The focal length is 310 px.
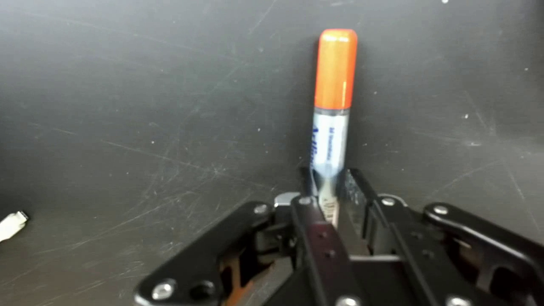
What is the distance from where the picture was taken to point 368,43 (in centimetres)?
15.8

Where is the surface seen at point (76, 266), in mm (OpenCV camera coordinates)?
(-141, 80, 224)

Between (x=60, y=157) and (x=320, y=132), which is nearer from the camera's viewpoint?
(x=320, y=132)

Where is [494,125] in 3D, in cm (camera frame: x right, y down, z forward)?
(11.8, -1.5, 16.7)

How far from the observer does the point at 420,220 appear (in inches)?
4.80

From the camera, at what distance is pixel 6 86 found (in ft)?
0.597

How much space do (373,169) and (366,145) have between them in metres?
0.016

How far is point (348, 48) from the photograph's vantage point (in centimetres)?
14.6

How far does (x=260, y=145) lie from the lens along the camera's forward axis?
0.182 meters

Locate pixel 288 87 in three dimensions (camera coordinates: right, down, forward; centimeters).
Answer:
(0.8, -3.6, 16.9)

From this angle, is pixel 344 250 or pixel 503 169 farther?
pixel 503 169

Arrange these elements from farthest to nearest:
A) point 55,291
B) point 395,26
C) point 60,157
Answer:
point 55,291
point 60,157
point 395,26

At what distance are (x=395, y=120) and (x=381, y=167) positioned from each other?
0.091ft

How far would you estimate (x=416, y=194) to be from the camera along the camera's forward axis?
0.184 meters

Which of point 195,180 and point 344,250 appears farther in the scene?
point 195,180

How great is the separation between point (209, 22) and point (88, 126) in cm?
9.7

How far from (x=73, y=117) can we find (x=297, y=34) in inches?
5.47

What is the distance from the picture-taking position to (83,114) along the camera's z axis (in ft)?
0.605

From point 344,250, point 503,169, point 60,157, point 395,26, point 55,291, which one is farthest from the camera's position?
point 55,291

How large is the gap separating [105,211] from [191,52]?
121 millimetres

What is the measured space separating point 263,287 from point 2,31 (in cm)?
21.9

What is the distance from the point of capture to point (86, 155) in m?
0.193

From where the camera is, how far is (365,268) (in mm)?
92
